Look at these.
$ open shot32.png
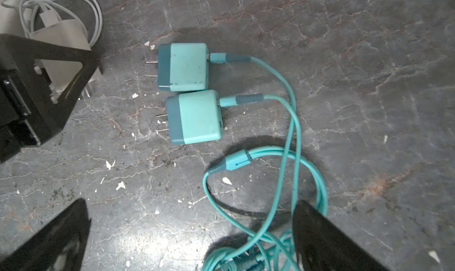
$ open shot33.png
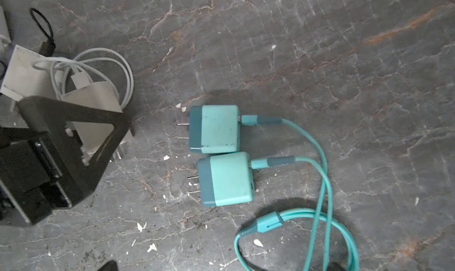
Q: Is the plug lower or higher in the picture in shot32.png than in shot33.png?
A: higher
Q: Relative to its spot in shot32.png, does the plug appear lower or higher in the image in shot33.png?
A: lower
